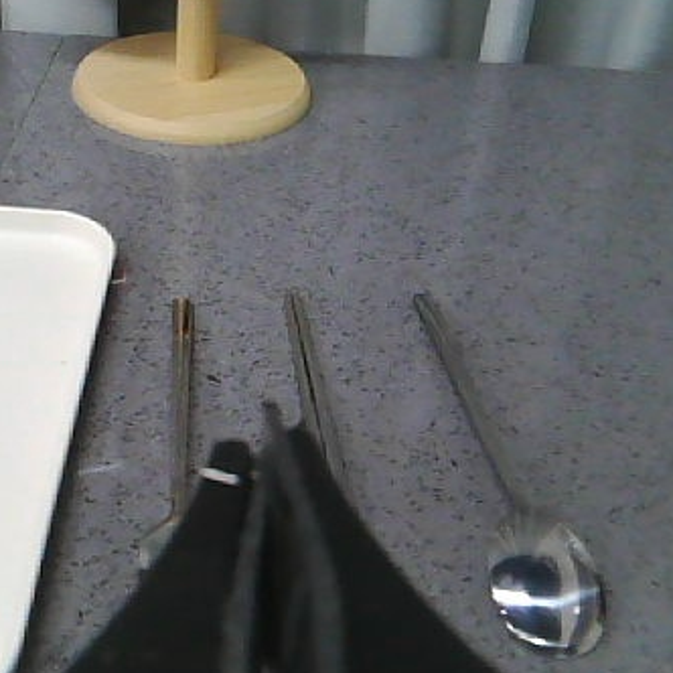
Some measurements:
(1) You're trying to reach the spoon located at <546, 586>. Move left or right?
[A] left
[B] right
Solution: [B]
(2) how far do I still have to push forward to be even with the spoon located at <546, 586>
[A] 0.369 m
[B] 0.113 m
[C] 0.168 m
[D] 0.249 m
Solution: [C]
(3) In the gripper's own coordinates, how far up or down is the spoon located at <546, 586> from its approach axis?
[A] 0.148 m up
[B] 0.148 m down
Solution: [B]
